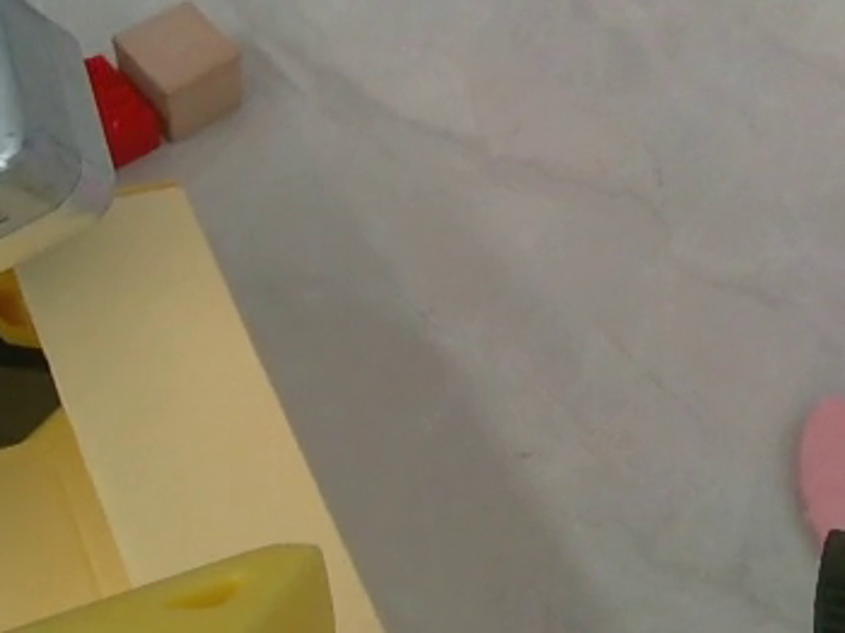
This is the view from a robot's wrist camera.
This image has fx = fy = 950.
- Should a hand pushing the small wooden block seen at x=182, y=64 toward the gripper rest on its right side, camera's view?
- no
- Compared with panning left, does panning the camera right carry less or more chance of the small wooden block seen at x=182, y=64 blocking the middle of the view?
- less
